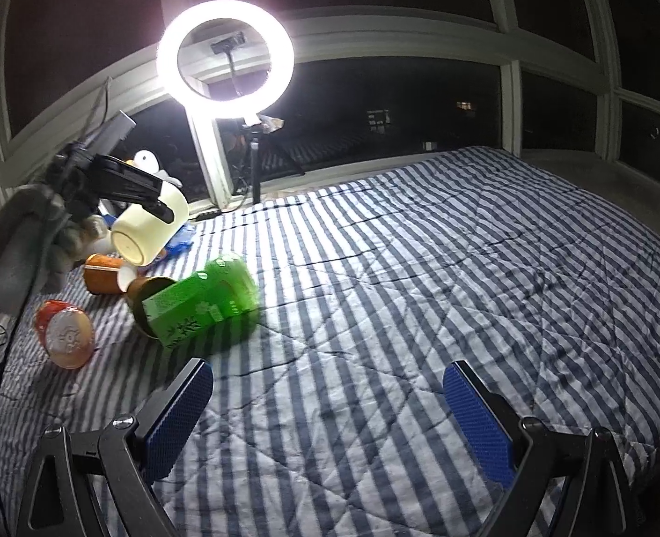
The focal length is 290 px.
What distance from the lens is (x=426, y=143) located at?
78.2 centimetres

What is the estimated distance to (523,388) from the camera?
0.615ft

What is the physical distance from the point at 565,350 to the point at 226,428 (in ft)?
1.049

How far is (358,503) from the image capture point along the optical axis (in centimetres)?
14.4

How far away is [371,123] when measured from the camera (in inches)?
28.36

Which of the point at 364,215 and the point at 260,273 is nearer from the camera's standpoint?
the point at 260,273

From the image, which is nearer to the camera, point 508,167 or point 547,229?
point 547,229

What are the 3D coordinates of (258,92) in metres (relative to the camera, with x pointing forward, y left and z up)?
(0.478, 0.138, 0.346)

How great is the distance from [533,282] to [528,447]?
0.988 feet

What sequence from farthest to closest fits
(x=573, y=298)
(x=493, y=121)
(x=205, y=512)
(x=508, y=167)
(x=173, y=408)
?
(x=493, y=121) > (x=508, y=167) > (x=573, y=298) > (x=205, y=512) > (x=173, y=408)

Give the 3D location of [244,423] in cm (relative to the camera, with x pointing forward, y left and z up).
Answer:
(20.7, 7.1, -12.7)

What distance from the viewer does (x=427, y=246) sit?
14.81 inches

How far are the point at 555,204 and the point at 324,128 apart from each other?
0.579m

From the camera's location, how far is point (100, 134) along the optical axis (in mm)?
205

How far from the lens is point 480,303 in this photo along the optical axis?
0.905 ft

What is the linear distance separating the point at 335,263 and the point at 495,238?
0.774 feet

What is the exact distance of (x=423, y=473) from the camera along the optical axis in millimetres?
153

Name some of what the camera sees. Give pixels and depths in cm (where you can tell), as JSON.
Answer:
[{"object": "bedspread", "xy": [419, 282], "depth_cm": 32.2}, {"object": "red-orange lidded cup", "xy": [65, 334]}, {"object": "green tea bottle", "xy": [203, 301], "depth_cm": 27.9}, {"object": "ring light", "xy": [224, 58]}]
